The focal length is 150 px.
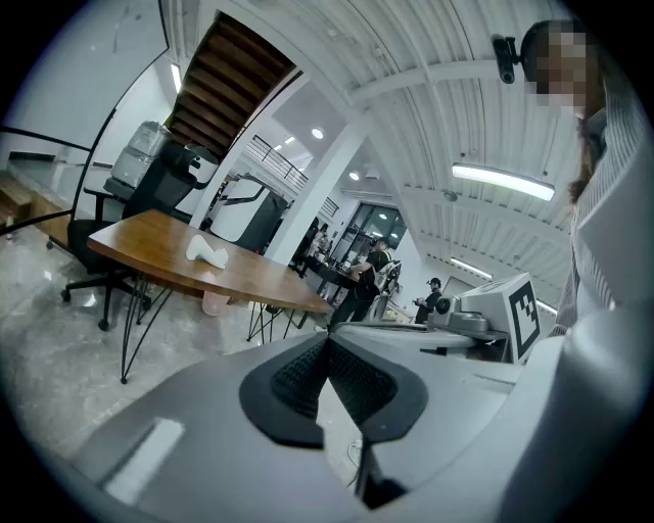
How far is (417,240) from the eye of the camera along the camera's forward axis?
13.206 feet

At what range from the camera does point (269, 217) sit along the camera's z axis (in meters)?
1.80

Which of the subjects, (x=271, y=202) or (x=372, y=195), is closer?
(x=271, y=202)

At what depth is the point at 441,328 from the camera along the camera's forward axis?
0.12 meters

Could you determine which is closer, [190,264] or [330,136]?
[190,264]

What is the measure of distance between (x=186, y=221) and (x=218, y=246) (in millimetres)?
1610

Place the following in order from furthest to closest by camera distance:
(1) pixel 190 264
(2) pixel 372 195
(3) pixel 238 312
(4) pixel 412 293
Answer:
(2) pixel 372 195, (4) pixel 412 293, (3) pixel 238 312, (1) pixel 190 264

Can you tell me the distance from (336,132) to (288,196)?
3448 millimetres

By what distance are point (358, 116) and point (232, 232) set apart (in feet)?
6.79

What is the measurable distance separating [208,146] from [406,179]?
3.60 meters

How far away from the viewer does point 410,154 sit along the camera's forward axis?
6.123 feet

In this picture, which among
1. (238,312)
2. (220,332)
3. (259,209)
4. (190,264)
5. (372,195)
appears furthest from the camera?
(372,195)

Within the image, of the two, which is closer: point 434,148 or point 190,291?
point 190,291

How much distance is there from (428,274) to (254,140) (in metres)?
8.40

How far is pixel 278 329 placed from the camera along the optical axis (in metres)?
1.64

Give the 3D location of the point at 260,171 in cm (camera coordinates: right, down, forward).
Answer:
(-278.3, -370.7, 564.7)

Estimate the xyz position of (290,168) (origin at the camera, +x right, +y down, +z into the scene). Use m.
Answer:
(-1.696, -4.331, 6.568)

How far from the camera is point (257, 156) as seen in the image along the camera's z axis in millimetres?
5349

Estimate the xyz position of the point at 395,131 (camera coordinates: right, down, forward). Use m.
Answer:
(0.935, -1.736, 1.622)

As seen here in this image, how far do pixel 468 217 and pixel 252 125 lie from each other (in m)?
3.50

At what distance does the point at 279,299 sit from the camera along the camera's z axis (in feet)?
1.91

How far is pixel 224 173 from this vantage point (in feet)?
3.84

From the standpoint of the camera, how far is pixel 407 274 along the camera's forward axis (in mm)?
5353
